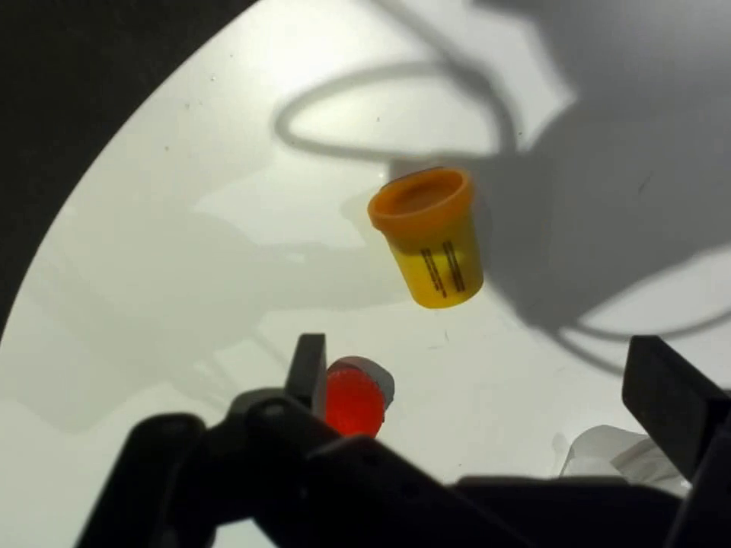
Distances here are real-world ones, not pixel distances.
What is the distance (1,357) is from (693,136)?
0.413 metres

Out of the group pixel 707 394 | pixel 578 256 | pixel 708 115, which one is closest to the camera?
pixel 707 394

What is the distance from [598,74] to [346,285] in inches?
6.46

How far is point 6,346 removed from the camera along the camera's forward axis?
351 millimetres

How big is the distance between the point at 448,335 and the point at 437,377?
30 mm

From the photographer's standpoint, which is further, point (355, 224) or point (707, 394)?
point (355, 224)

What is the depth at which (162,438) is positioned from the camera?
104 millimetres

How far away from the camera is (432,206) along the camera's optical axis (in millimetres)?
243

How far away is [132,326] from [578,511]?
0.994 ft

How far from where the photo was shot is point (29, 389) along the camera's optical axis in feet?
1.196

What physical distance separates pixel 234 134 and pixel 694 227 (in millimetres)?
238

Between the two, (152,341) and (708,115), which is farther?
(152,341)

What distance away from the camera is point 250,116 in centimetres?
27.8

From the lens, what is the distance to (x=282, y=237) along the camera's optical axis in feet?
0.998

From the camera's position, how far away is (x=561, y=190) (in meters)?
0.282

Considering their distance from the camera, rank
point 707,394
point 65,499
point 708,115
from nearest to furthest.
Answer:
1. point 707,394
2. point 708,115
3. point 65,499

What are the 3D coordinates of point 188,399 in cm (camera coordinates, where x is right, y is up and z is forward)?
(-11.2, -8.0, 35.6)

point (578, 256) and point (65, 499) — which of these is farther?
point (65, 499)

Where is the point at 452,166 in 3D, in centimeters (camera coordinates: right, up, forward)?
(4.4, 5.4, 28.0)

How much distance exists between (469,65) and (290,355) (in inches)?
7.47

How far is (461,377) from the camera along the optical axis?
33.3 cm

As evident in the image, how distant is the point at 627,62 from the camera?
0.254m

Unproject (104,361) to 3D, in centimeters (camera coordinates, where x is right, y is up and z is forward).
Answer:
(-16.2, -5.5, 35.0)
